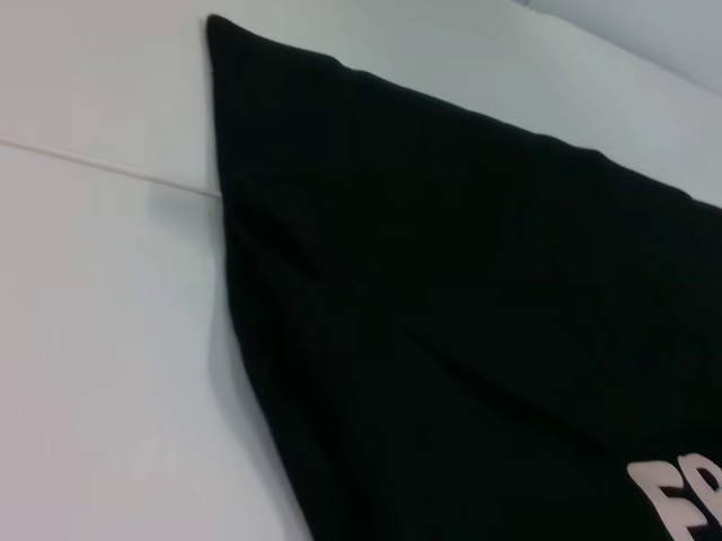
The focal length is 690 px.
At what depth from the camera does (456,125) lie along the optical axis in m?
0.463

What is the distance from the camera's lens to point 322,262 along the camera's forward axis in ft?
0.973

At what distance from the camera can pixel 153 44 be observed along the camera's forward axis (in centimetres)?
37.4

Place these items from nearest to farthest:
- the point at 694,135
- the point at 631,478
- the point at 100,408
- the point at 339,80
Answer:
the point at 100,408, the point at 631,478, the point at 339,80, the point at 694,135

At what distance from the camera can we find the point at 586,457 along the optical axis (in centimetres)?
29.2

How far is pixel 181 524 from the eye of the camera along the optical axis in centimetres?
20.0

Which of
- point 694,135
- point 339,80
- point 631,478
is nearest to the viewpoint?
point 631,478

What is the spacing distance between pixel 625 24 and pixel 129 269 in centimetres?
80.9

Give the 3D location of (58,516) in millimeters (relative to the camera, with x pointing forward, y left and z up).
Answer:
(186, 79, -65)

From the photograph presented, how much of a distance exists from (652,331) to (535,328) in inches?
3.78

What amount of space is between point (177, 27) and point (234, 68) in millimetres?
46

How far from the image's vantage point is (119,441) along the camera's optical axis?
0.684 feet

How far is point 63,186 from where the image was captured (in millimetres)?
269

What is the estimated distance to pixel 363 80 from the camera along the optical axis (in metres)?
0.447

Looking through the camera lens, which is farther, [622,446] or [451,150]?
[451,150]

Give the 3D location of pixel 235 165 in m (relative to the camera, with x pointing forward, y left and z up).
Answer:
(0.322, 0.055, 0.051)

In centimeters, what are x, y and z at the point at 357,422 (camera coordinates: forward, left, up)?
(24.3, -0.1, -5.3)

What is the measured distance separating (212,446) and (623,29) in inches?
33.08

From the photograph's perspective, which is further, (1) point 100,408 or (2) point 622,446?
(2) point 622,446

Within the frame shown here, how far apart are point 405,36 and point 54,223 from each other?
1.274 feet

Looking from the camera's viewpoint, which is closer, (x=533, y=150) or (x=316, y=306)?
(x=316, y=306)

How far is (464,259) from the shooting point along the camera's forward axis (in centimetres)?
35.7

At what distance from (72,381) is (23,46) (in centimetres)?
18.4
